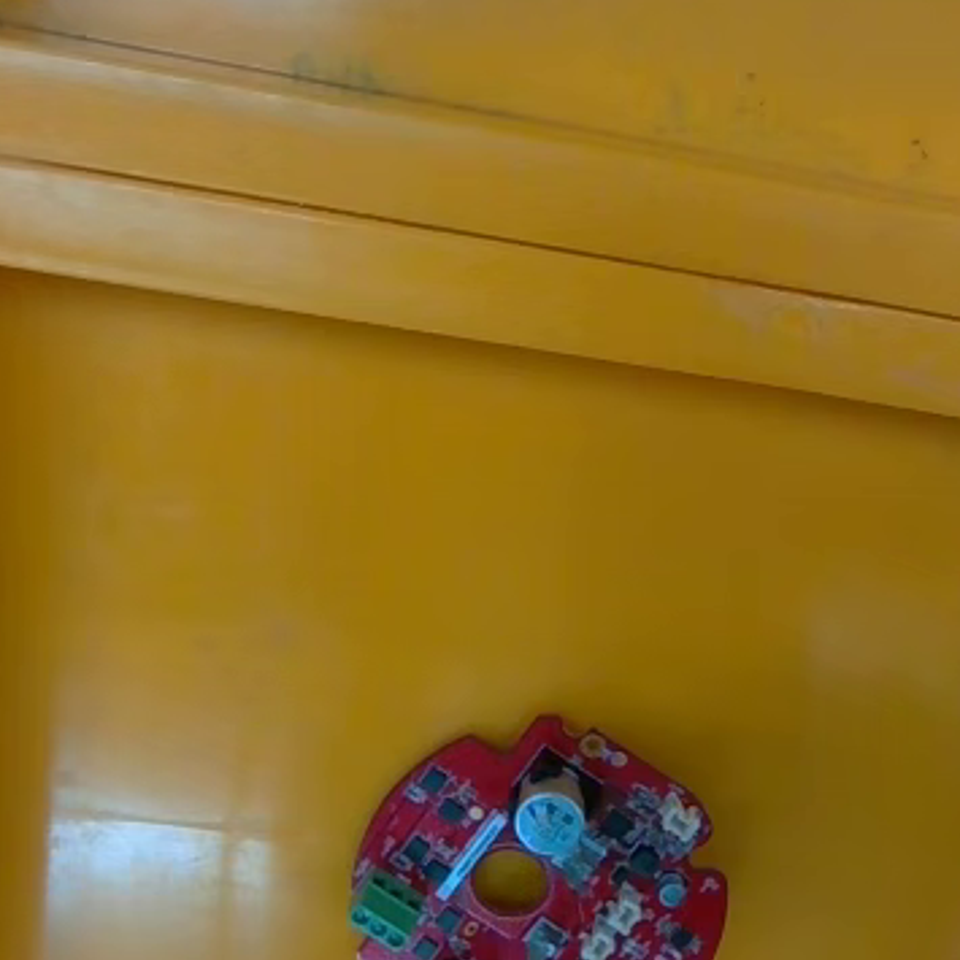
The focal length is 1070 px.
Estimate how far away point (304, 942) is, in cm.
27.4
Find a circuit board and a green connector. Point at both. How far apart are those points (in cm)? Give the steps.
Circuit board: pixel (615, 931), depth ≈ 26.2 cm
Green connector: pixel (393, 912), depth ≈ 25.9 cm
Offset in the image plane ≈ 5.5 cm
Depth offset = 26.2 − 25.9 = 0.3 cm
Distance = √(offset in the image plane² + depth offset²) = √(5.5² + 0.3²) = 5.5 cm
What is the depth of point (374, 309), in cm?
15.9
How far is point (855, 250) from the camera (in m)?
0.162
